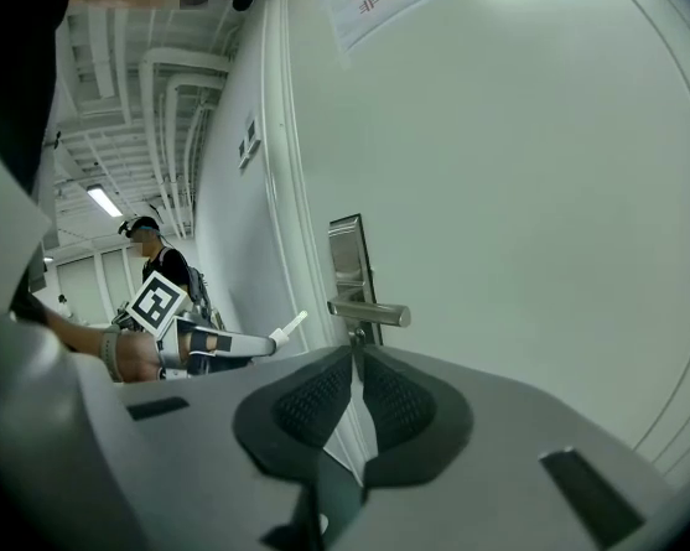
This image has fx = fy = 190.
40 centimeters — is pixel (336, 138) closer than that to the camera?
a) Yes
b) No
a)
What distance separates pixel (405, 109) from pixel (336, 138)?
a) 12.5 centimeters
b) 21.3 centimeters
a)
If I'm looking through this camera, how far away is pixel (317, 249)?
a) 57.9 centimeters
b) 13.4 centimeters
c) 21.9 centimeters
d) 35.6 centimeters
d)
